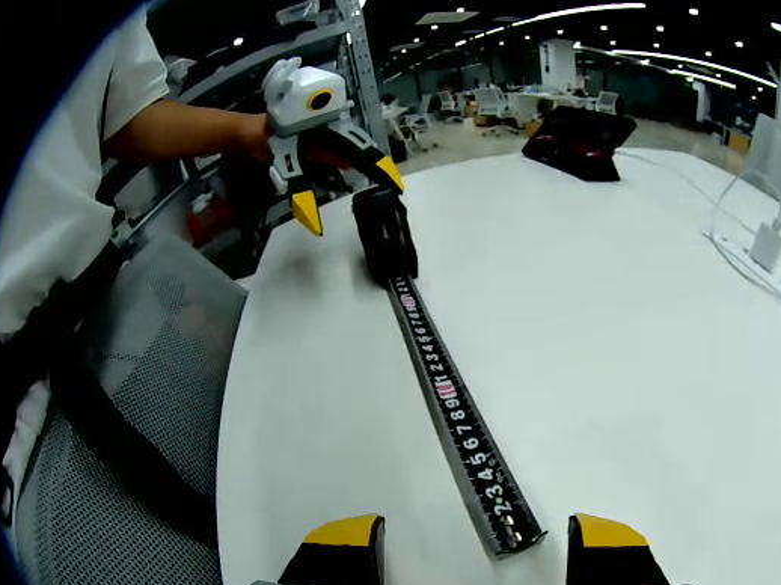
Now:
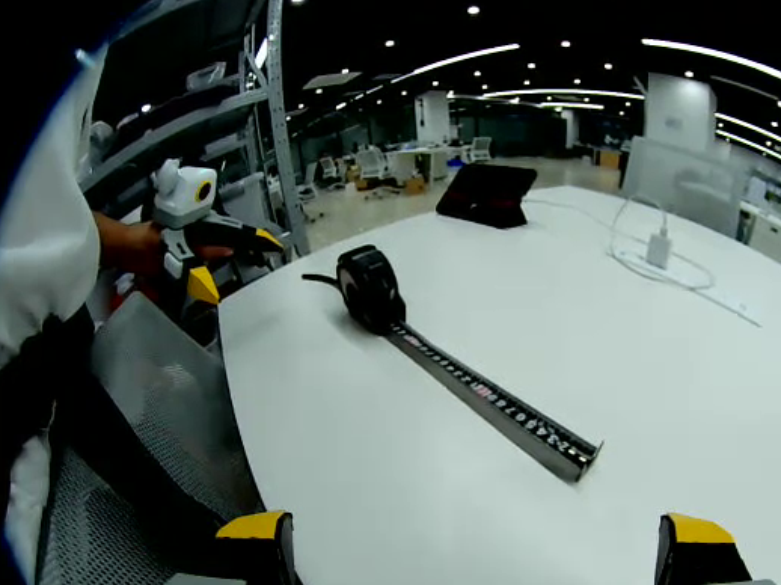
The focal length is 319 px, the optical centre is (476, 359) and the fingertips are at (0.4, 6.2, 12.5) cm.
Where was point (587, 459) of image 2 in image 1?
[523, 539]
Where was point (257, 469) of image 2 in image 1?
[223, 422]
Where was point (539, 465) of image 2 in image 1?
[468, 515]
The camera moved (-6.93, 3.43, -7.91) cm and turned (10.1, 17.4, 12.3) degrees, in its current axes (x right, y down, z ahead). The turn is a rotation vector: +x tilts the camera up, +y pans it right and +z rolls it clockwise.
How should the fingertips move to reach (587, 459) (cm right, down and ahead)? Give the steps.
Same point in image 1: (523, 539)
Lens distortion: large, but it mostly cancels out here
With the camera's turn undone = (523, 539) rotated by (-10.1, -17.4, -12.3) degrees = (474, 612)
Disparity in y = 612 - 459 = 153 px
Pixels from centre = 612 - 359 = 253 px
Depth = (focal length * move down - pixels from centre * move ahead) / disparity = (319 * 3.43 - 253 * (-7.91)) / 153 = (1094.17 - (-2001.23)) / 153 = 3095.4 / 153 = 20.2 cm
Right of the camera ≈ 7.5 cm
Down from the camera ≈ 6.8 cm
From the fingertips = (right, down, depth) - fingertips = (7.5, 6.8, 20.2) - (0.4, 6.2, 12.5) = (7.1, 0.6, 7.7) cm
Between the fingers? no
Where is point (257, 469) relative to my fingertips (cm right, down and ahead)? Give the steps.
Same point in image 1: (223, 422)
Lens distortion: too large to triangulate
Depth by eye ≈ 19.6 cm
Right of the camera ≈ -17.2 cm
Down from the camera ≈ 8.7 cm
From the fingertips = (right, down, depth) - fingertips = (-17.2, 8.7, 19.6) - (0.4, 6.2, 12.5) = (-17.6, 2.5, 7.1) cm
Between the fingers? no
